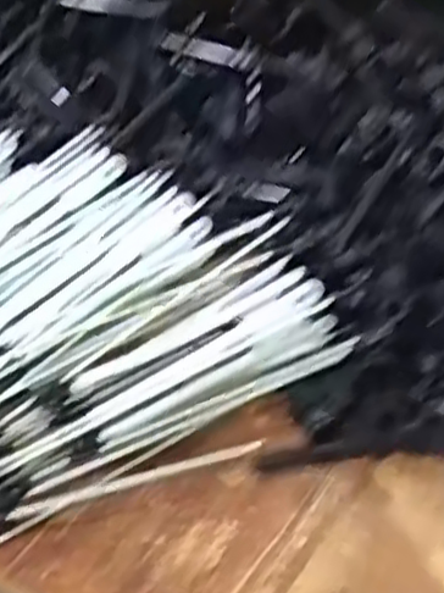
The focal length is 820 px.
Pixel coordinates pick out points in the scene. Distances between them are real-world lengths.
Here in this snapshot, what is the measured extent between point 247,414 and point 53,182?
0.202m

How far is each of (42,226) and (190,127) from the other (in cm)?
16.2

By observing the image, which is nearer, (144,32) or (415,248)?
(415,248)

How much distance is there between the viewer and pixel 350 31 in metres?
0.642

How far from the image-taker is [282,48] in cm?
65.0

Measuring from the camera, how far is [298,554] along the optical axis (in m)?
0.419

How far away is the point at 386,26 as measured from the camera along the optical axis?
0.641m

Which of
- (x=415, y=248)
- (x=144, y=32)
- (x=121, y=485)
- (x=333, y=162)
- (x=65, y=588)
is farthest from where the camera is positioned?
(x=144, y=32)

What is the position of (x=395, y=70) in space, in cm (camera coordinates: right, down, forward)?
(12.1, -15.5, 60.7)

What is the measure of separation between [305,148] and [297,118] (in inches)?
0.93

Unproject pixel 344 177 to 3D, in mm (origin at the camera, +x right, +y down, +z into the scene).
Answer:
(83, -79, 578)

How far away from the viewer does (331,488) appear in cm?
44.8

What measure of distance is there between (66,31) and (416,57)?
0.906ft

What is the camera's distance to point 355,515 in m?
0.437

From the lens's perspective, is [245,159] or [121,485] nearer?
[121,485]

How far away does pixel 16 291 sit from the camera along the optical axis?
19.92 inches

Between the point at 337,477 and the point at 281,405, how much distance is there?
60 mm

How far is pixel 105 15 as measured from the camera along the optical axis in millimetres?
674

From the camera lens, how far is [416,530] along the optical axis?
0.429 m

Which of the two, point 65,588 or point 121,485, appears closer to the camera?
point 65,588

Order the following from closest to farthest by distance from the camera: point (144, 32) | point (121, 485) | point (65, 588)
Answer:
1. point (65, 588)
2. point (121, 485)
3. point (144, 32)

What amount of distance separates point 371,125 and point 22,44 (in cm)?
30.9

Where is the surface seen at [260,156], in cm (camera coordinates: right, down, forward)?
(2.7, -9.8, 61.2)
